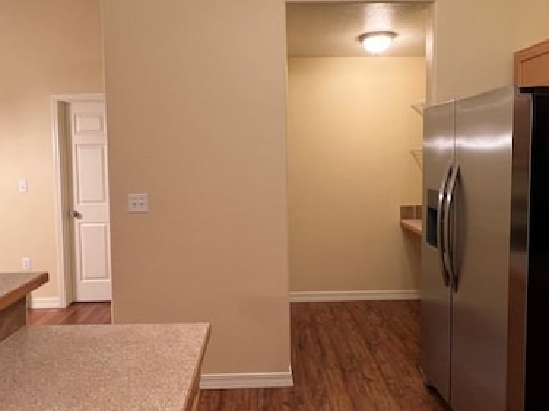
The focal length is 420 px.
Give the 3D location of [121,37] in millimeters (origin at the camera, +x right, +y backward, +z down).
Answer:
(-897, -2410, -996)

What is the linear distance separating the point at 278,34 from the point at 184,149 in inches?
35.1

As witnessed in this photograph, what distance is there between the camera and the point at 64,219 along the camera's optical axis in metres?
4.09

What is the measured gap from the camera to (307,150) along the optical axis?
4076 mm

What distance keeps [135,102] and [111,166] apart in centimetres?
41

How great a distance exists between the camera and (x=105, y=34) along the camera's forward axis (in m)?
2.39

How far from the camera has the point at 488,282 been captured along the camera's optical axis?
75.4 inches

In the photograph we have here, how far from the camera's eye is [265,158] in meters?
2.55

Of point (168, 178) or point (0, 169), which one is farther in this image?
point (0, 169)

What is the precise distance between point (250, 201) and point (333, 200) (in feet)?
5.64

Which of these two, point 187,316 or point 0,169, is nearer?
point 187,316

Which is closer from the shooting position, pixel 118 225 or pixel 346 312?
pixel 118 225

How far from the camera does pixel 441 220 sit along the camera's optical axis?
2182 mm

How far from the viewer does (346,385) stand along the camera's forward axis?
2.76 m

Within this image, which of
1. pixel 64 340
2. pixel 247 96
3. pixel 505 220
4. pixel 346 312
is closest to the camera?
pixel 64 340

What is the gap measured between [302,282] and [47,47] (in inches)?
131

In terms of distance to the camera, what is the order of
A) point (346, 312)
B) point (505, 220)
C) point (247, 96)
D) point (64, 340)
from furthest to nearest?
point (346, 312), point (247, 96), point (505, 220), point (64, 340)

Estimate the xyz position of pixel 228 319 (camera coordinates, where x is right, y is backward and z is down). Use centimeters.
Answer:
(-28, -267, 70)

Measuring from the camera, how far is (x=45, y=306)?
4199mm

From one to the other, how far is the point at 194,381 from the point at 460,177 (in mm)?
1559

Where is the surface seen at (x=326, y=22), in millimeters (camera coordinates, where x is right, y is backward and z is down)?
(369, -2919, -1311)

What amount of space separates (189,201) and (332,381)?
1473 mm

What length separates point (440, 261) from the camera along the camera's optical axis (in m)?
2.34
